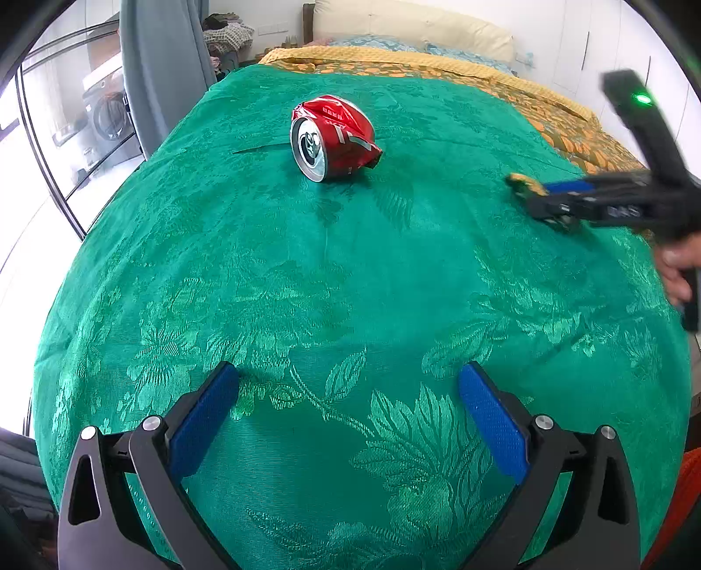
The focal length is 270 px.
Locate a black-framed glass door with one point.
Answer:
[44, 145]

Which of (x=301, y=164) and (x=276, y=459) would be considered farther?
(x=301, y=164)

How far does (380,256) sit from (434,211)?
62mm

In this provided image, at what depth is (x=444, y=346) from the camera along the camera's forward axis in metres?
0.116

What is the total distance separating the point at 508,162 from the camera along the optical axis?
9.78 inches

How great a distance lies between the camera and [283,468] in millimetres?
86

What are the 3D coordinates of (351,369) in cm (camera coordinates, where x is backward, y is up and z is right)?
(-11.0, -3.2, 0.1)

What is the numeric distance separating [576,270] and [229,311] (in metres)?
0.233

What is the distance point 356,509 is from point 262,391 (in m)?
0.061

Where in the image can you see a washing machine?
(109, 127)

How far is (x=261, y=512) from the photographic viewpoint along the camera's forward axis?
7.3 centimetres

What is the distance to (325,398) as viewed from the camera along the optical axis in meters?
0.103

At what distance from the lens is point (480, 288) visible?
0.135 m

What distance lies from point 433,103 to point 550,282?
1.258 feet

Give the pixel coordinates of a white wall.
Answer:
(582,48)

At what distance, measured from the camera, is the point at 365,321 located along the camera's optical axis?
12.4cm

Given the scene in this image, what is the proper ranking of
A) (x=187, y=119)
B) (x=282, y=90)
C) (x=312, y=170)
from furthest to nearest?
(x=282, y=90)
(x=187, y=119)
(x=312, y=170)

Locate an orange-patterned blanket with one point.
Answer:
(569, 131)

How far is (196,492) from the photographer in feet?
0.246

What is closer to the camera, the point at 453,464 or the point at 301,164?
the point at 453,464

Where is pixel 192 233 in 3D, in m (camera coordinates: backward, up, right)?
(-0.161, 0.042, -0.109)
